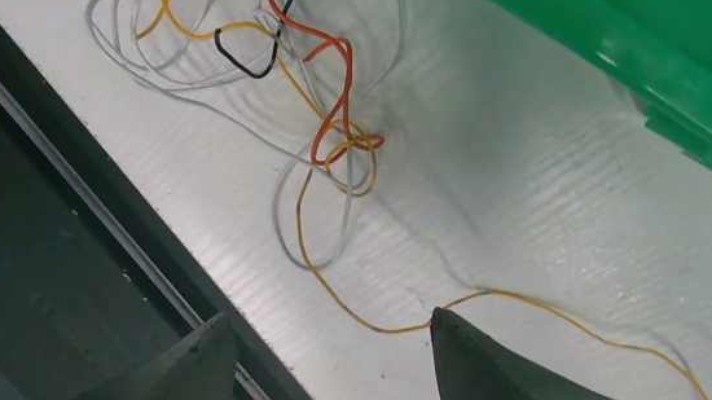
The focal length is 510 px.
Lining my fingers up with the green tray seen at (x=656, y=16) takes a sideways move of 10.4 cm to the right.
Along the tool axis, the green tray sits beyond the tool tip by 8.2 cm.
